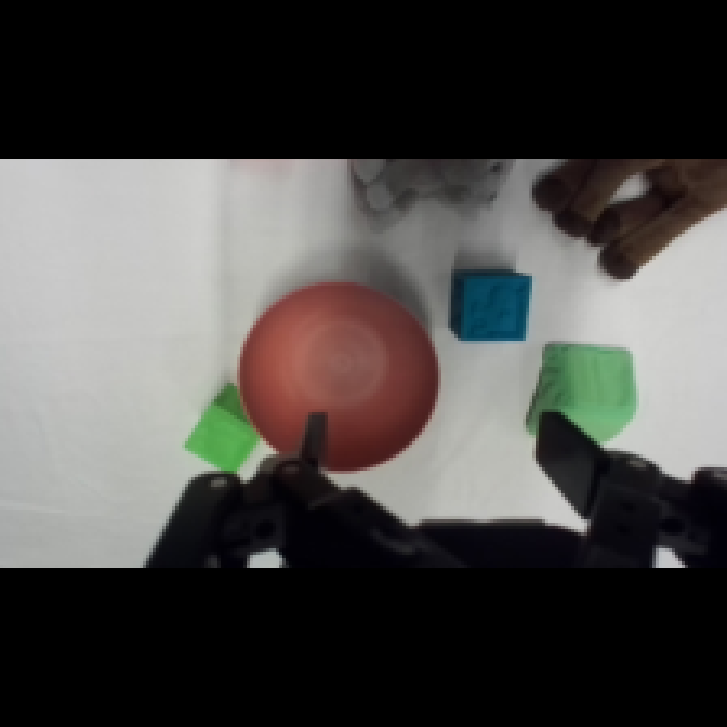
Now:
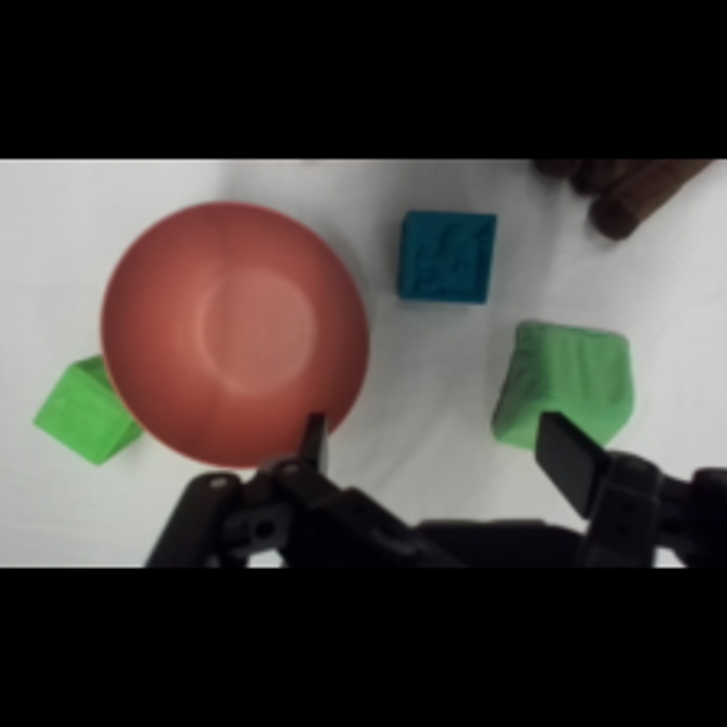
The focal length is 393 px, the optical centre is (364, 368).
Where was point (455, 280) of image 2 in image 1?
[501, 325]
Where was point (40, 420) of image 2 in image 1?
[189, 444]
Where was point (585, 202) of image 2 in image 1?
[596, 250]
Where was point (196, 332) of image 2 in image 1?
[292, 367]
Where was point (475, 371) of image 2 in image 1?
[512, 383]
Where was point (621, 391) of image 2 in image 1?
[628, 396]
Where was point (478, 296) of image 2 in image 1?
[519, 336]
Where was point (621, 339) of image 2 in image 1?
[626, 353]
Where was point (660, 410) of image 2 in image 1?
[658, 404]
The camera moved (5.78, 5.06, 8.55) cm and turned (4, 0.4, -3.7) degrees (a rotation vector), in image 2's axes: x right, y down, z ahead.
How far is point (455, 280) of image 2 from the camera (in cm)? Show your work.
Same point in image 1: (501, 325)
Lens distortion: small
Without the rotation = (501, 325) rotated by (-4, -0.4, 3.7) degrees = (499, 361)
Shift in y = 361 − 280 = 81 px
Pixels from centre = 361 − 368 = -7 px
Depth = (focal length × move down − pixels from centre × move ahead) ÷ shift = (393 × 5.06 − (-7) × 8.55) ÷ 81 = (1988.58 − (-59.85)) ÷ 81 = 2048.43 ÷ 81 = 25.3 cm
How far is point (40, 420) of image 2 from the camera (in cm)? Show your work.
Same point in image 1: (189, 444)
Lens distortion: small
Without the rotation = (189, 444) rotated by (-4, -0.4, 3.7) degrees = (177, 461)
Shift in x = 177 − 40 = 137 px
Pixels from centre = 177 − 364 = -187 px
Depth = (focal length × move right − pixels from centre × move ahead) ÷ shift = (393 × 5.78 − (-187) × 8.55) ÷ 137 = (2271.54 − (-1598.85)) ÷ 137 = 3870.39 ÷ 137 = 28.3 cm
